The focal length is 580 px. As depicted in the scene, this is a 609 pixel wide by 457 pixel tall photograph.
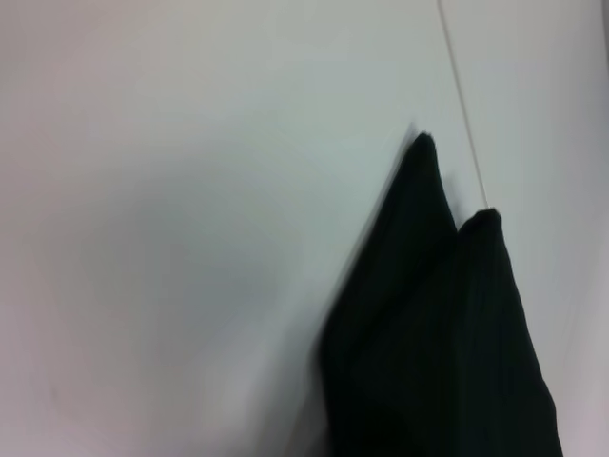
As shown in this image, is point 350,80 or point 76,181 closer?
point 76,181

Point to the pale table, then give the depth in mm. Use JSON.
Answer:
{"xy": [172, 239], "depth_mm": 145}

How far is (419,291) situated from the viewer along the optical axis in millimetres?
242

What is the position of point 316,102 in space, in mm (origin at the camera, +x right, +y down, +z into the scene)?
(6, -45, 201)

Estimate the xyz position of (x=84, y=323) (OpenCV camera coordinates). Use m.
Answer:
(-0.045, 0.019, 0.124)

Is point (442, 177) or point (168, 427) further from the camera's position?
point (442, 177)

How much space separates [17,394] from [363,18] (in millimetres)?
183

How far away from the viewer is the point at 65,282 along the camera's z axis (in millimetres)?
121

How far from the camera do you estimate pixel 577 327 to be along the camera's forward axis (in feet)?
1.840

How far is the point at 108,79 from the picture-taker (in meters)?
0.130

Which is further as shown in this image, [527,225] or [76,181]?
[527,225]

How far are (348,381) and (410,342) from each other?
3.6cm

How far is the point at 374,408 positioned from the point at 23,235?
5.35 inches

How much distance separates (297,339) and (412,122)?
0.419 ft

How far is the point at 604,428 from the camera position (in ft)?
2.239

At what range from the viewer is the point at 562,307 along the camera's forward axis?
51.1 centimetres

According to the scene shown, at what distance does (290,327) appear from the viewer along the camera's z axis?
7.30 inches

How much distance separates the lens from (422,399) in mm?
217
